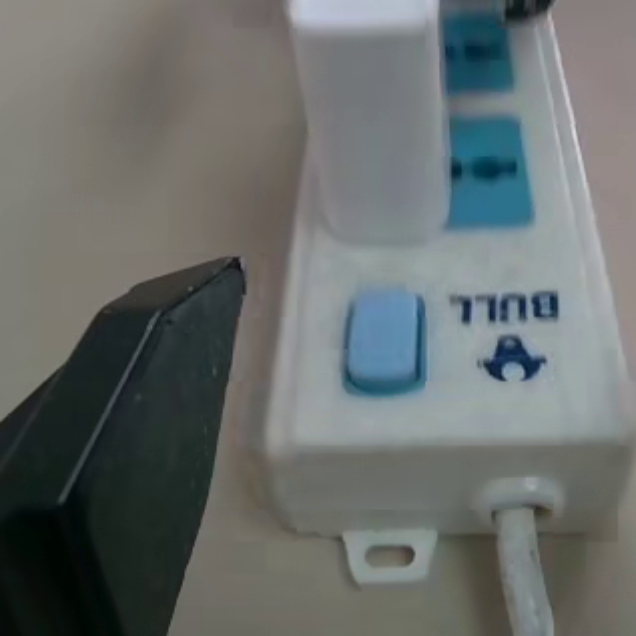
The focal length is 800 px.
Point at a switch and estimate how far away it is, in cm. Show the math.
Pixel: (382, 344)
Opposite edges: (383, 287), (383, 396)
Apparent size = 396 - 287 = 109 px
Physical size: about 1.8 cm
Distance = focal length * physical size / apparent size = 800 * 1.8 / 109 = 13.2 cm
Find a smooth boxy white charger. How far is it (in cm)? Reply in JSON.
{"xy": [368, 73], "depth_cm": 12.0}
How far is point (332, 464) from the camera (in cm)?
12.1
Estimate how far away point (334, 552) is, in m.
0.140
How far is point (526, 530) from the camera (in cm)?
12.6
